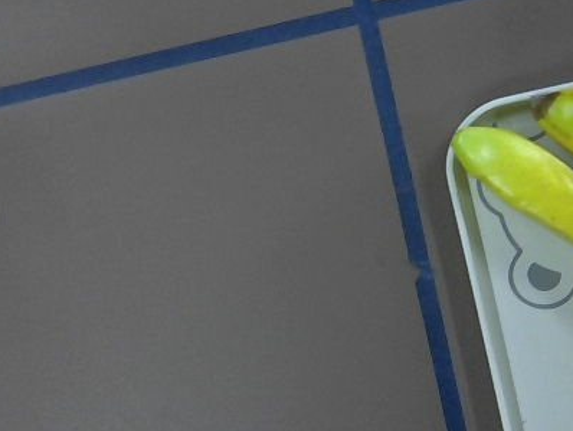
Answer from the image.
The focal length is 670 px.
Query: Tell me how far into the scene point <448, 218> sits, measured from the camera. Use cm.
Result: 34.3
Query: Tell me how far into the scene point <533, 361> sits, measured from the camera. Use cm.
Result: 34.5
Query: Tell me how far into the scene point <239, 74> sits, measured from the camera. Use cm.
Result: 34.5
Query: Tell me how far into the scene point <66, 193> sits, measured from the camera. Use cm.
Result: 36.2
